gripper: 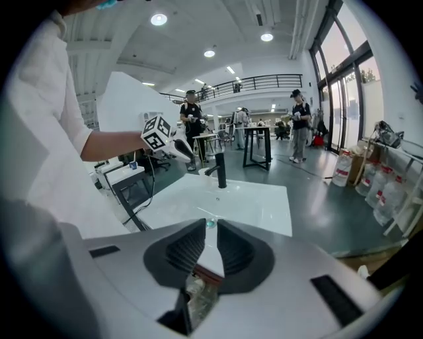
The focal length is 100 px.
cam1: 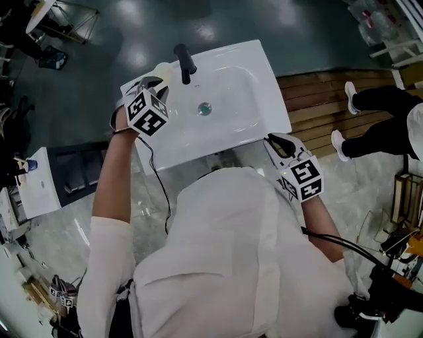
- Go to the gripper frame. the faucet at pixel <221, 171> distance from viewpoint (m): 0.457
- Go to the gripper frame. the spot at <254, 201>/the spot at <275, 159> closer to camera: spot at <254, 201>
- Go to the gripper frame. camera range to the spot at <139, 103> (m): 2.463
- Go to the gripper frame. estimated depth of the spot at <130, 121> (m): 2.279
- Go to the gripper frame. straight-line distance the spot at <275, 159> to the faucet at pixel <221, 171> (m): 2.067
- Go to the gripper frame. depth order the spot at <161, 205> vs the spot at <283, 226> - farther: spot at <161, 205>
